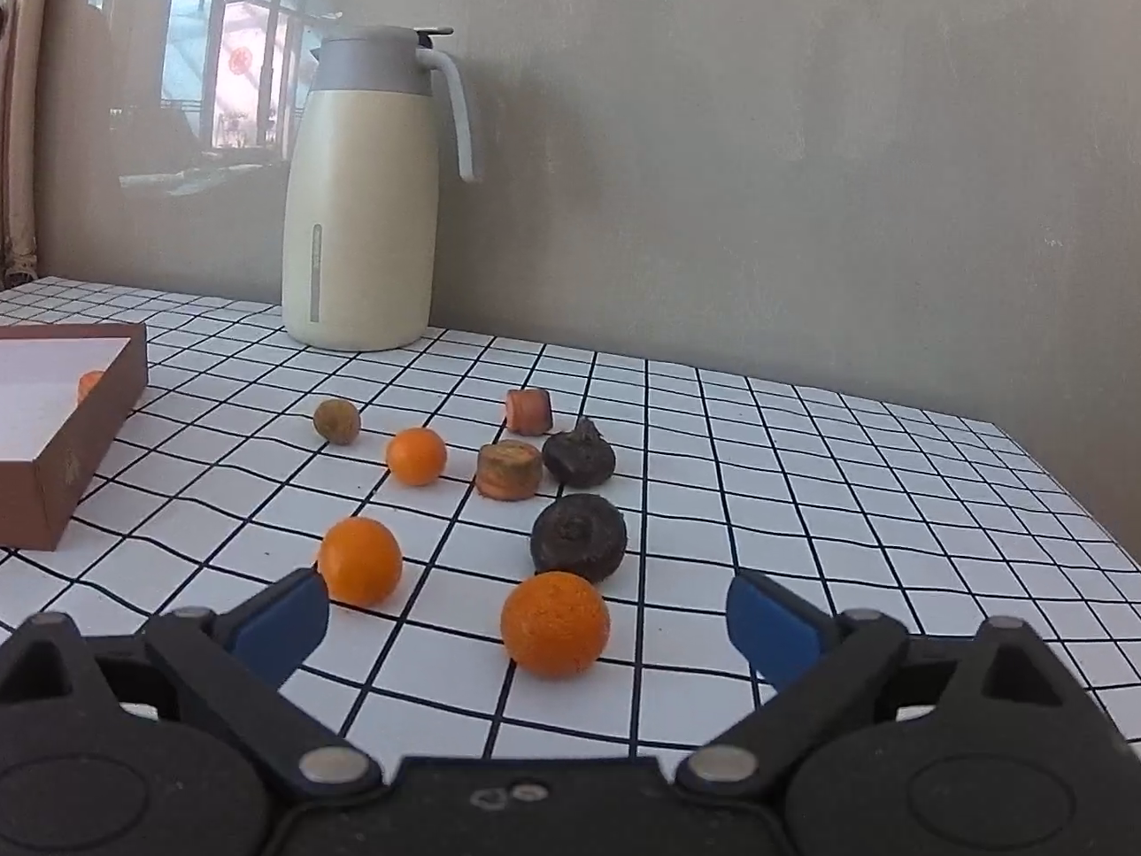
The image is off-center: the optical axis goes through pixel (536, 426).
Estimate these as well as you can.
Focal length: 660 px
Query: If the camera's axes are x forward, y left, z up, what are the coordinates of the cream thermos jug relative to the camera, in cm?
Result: [48.6, 13.3, 17.9]
